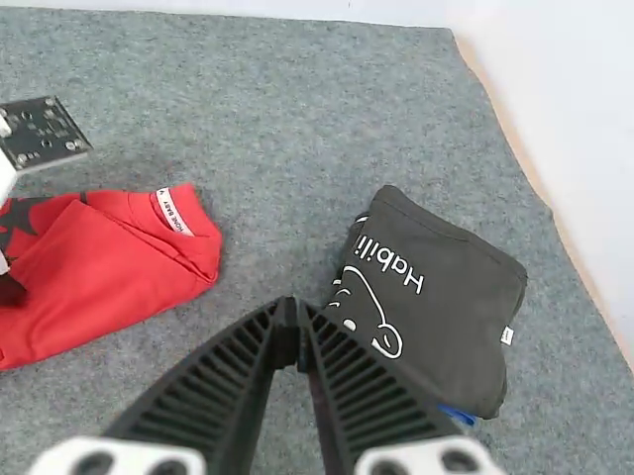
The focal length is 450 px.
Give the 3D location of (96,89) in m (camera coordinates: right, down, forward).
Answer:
(-0.213, -0.138, 0.416)

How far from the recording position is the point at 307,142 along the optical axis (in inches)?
18.18

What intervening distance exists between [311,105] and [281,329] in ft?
1.325

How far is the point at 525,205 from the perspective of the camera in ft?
1.691

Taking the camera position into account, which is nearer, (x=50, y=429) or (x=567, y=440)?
(x=50, y=429)

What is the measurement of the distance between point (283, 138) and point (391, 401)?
0.394 m

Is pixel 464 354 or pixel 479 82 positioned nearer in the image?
pixel 464 354

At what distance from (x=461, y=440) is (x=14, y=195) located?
0.390 meters

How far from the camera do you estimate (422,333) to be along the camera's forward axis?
0.363 metres

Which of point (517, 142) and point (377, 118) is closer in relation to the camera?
point (377, 118)

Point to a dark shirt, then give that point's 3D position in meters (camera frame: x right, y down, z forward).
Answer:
(436,287), at (0.096, 0.043, 0.390)

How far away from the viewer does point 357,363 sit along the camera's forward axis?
102mm

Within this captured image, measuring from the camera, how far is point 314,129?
1.551ft

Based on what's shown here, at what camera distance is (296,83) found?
0.494 metres

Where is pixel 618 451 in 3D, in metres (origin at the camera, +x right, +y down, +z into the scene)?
(0.271, 0.199, 0.412)

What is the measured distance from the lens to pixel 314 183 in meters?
0.442

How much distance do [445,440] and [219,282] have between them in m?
0.311

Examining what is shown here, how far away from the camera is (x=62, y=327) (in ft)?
0.992
